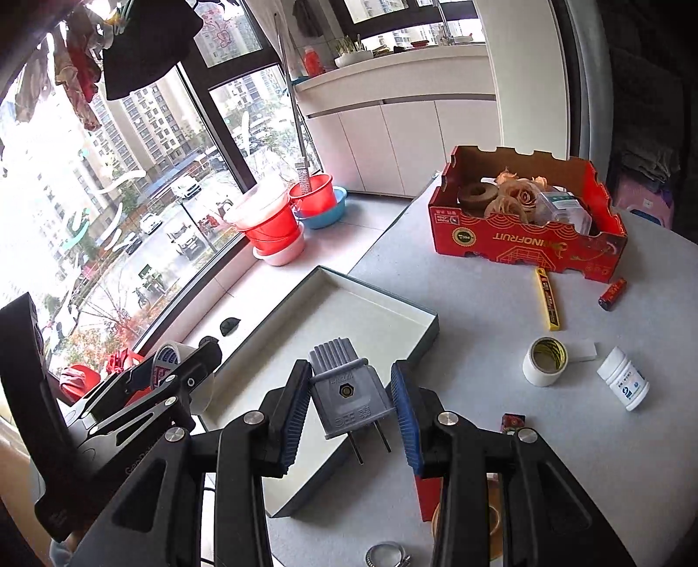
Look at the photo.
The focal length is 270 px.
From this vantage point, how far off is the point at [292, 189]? 1584 mm
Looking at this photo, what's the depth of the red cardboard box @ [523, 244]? 302 mm
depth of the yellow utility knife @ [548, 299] 275 mm
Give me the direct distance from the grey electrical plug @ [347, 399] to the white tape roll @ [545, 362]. 254 mm
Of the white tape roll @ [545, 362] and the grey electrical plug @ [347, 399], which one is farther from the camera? the white tape roll
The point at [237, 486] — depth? 48 mm
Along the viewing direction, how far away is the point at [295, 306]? 396 mm
